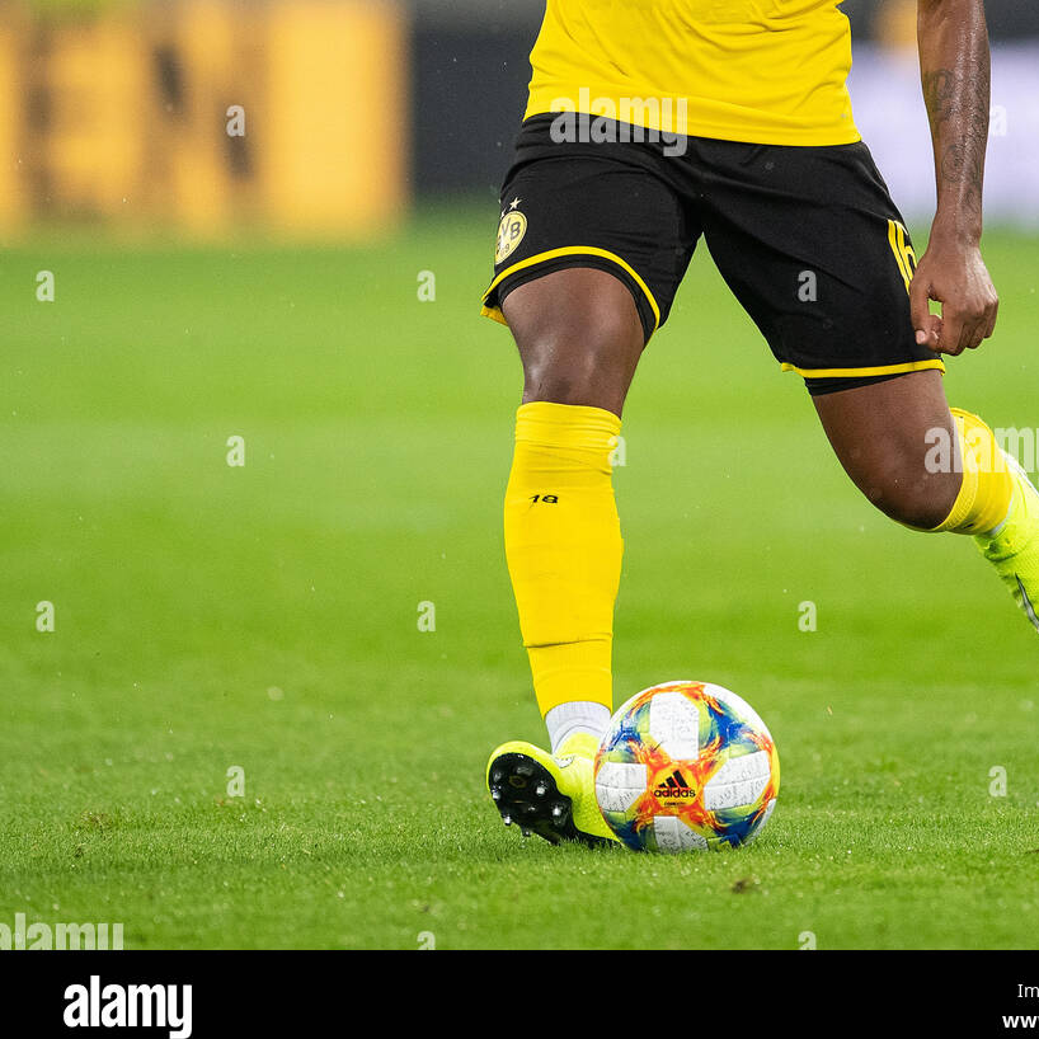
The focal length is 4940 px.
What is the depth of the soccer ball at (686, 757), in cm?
750.0
